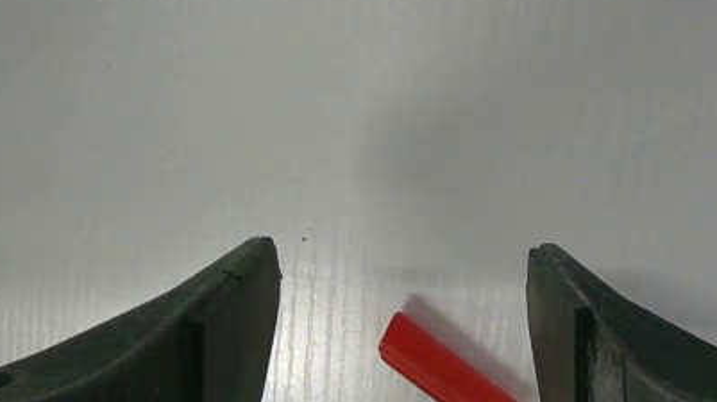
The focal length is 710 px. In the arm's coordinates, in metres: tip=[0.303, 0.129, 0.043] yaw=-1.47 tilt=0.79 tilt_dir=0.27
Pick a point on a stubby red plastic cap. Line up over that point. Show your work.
Stubby red plastic cap: at (413, 352)
Spot straight below the gripper: (441, 217)
Error right in the image ≈ -0.006 m
Error up in the image ≈ -0.035 m
Image right, in the arm's axes = (cos(yaw), sin(yaw)) = (cos(-1.47), sin(-1.47)) = (0.101, -0.995)
Image up, in the arm's axes = (-sin(yaw), cos(yaw)) = (0.995, 0.101)
Move = error right × image right + error up × image up = -0.006 × (0.101, -0.995) + (-0.035) × (0.995, 0.101) = (-0.035, 0.002) m
Goal = tip + move = (0.303, 0.129) + (-0.035, 0.002) = (0.268, 0.131) m
Length of the move = √((-0.035)² + 0.002²) = 0.035 m
Lined up before moving (within 0.02 m)? 0.035 ≥ 0.02, so no
